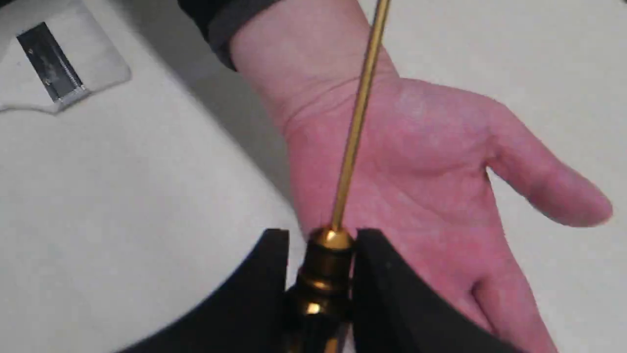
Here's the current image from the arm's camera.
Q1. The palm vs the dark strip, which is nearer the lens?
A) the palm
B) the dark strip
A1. A) the palm

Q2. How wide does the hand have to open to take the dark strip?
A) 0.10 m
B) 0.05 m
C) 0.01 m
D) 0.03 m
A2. D) 0.03 m

